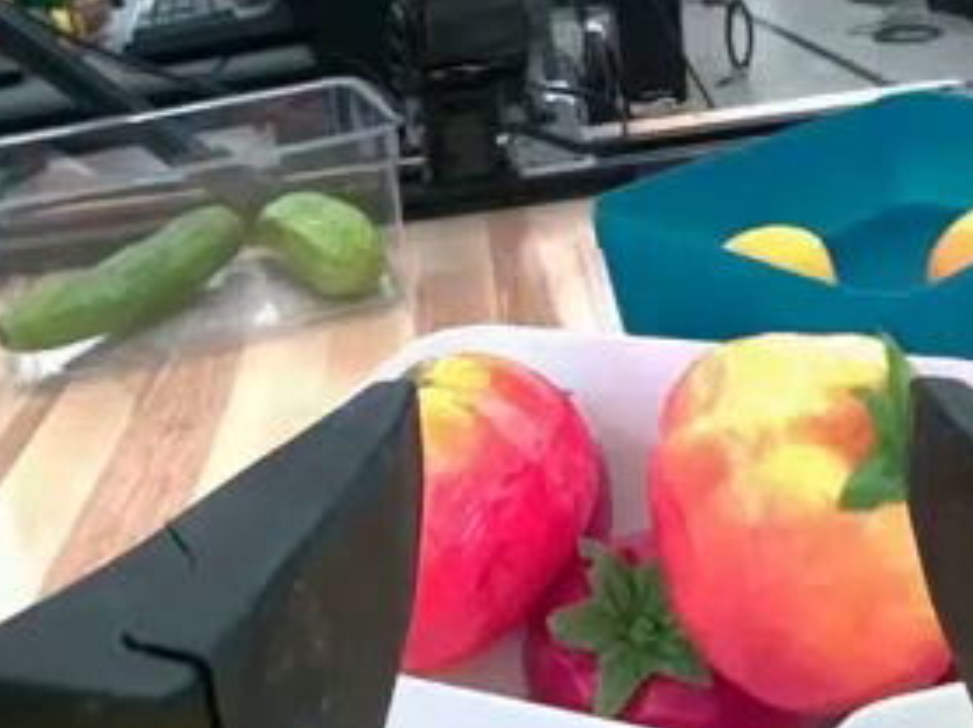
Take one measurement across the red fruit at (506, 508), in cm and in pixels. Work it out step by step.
Real span ≈ 7.3 cm
Edges: (501, 635), (512, 362)
Span in the image = √((512 - 501)² + (635 - 362)²) = 273 px
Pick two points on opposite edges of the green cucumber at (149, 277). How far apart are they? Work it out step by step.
Real span ≈ 12.8 cm
Edges: (3, 345), (242, 235)
Span in the image = √((242 - 3)² + (345 - 235)²) = 263 px
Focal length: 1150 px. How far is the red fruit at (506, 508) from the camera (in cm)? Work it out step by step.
Distance from the camera = focal length × real span / span in the image = 1150 × 7.3 / 273 = 30.8 cm
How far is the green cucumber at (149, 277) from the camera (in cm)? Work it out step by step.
Distance from the camera = focal length × real span / span in the image = 1150 × 12.8 / 263 = 56.0 cm
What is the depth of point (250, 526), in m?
0.08
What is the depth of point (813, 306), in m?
0.42
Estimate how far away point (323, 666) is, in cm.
7.7
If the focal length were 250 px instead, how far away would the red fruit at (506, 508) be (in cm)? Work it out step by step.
Distance from the camera = focal length × real span / span in the image = 250 × 7.3 / 273 = 6.7 cm
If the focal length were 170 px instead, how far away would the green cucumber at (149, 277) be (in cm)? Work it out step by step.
Distance from the camera = focal length × real span / span in the image = 170 × 12.8 / 263 = 8.3 cm
